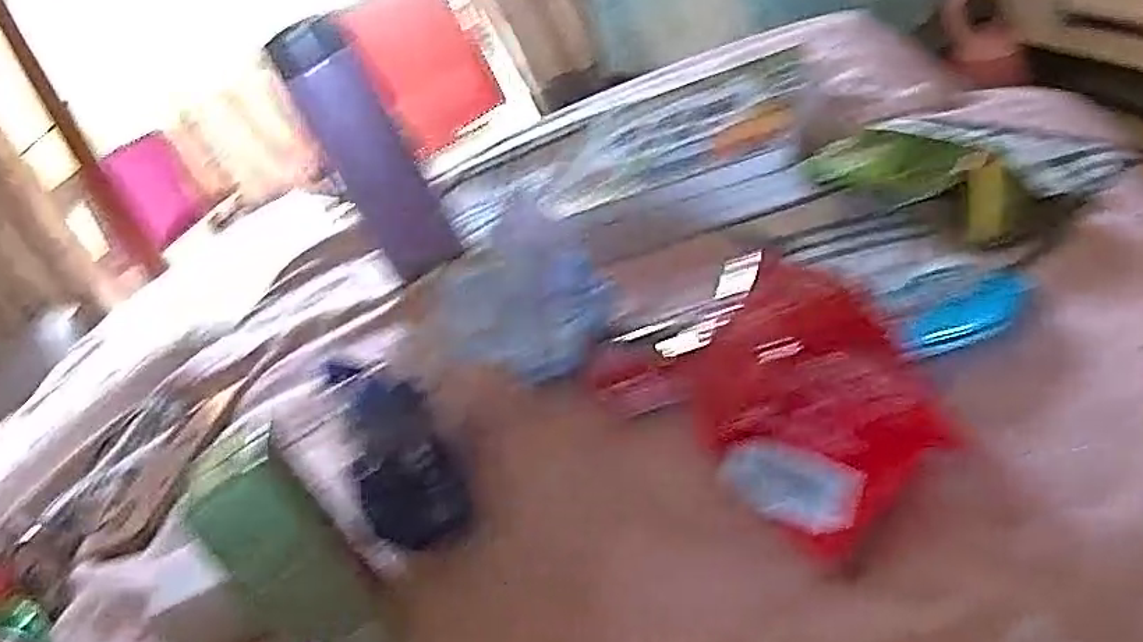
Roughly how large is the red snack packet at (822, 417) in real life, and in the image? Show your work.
True span ≈ 6.3 cm
Opposite edges: (723, 326), (899, 489)
Span in the image = sqrt((899 - 723)^2 + (489 - 326)^2) = 240 px
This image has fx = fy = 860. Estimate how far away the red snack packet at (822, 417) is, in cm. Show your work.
Depth = focal length * true span / span in the image = 860 * 6.3 / 240 = 22.6 cm
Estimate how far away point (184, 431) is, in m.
0.557
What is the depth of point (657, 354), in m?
0.309
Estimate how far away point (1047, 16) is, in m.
1.354
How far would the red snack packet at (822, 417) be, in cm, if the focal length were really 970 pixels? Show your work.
Depth = focal length * true span / span in the image = 970 * 6.3 / 240 = 25.5 cm
